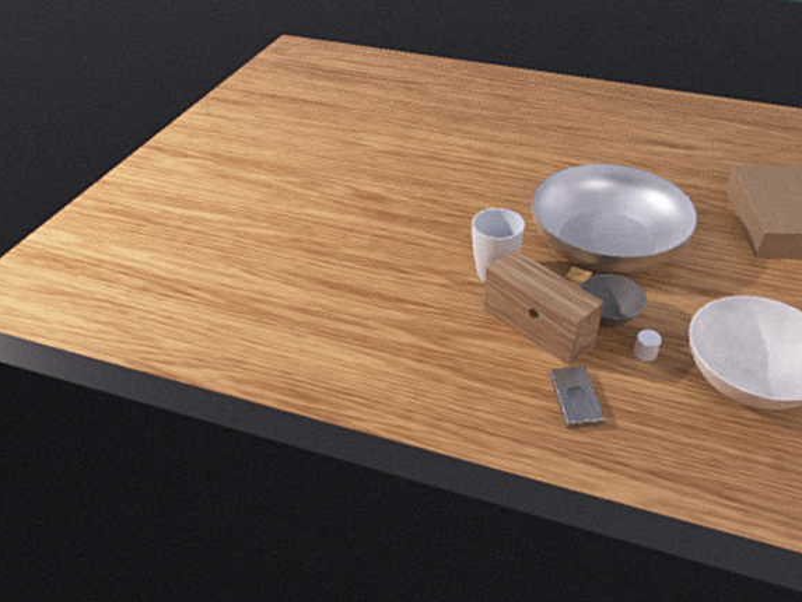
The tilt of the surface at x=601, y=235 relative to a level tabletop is 0 degrees.
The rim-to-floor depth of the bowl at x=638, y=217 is 6.1 centimeters.
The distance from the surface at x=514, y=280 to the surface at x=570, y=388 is 16.0 centimeters.
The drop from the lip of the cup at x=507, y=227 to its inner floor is 9.1 centimeters.
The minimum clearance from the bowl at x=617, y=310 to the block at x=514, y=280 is 0.9 centimeters.
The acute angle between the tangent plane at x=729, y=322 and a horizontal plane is 55 degrees.
